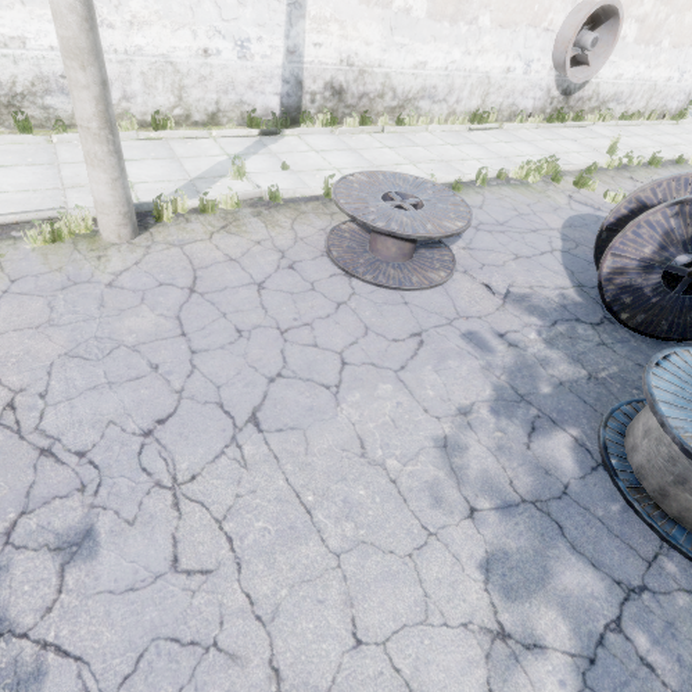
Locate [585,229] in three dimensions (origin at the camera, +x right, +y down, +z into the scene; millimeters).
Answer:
(4787, -2338, 8734)

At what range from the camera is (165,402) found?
170 inches

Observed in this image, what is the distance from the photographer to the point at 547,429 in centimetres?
475

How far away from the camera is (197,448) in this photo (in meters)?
4.00

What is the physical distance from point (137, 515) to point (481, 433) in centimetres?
322

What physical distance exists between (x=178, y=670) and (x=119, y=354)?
116 inches

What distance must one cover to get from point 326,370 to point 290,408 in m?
0.66

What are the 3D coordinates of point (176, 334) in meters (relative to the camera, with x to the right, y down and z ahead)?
(-1.90, -0.13, 4.99)

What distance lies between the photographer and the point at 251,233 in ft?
22.4

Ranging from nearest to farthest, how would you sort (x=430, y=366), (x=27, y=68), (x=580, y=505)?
1. (x=580, y=505)
2. (x=430, y=366)
3. (x=27, y=68)

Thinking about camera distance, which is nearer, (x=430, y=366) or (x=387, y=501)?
(x=387, y=501)

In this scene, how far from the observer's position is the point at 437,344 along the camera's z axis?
18.1 feet

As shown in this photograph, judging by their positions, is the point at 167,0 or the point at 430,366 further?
the point at 167,0

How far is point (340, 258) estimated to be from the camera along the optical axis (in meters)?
6.54

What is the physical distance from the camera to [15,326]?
474 cm

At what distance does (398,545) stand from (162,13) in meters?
10.0

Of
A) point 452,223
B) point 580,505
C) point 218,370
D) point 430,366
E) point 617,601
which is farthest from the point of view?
point 452,223

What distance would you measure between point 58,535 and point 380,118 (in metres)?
11.8

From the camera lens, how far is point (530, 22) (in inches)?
482

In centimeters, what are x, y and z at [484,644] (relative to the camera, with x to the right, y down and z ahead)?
(98, 209, 321)

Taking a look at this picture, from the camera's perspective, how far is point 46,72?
801cm

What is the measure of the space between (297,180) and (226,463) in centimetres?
614

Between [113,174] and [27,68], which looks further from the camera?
[27,68]
